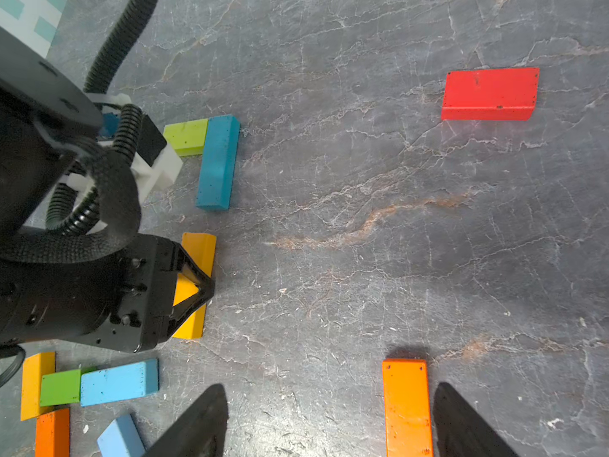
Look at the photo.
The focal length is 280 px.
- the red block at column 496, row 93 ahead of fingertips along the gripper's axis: 0.167 m
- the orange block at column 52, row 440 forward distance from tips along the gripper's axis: 0.108 m
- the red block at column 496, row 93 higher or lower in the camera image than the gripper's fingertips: higher
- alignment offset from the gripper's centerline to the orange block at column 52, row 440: left 0.282 m / down 0.203 m
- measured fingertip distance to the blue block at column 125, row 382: 0.268 m
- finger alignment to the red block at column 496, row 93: right 0.118 m / up 0.088 m
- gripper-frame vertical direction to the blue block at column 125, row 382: down
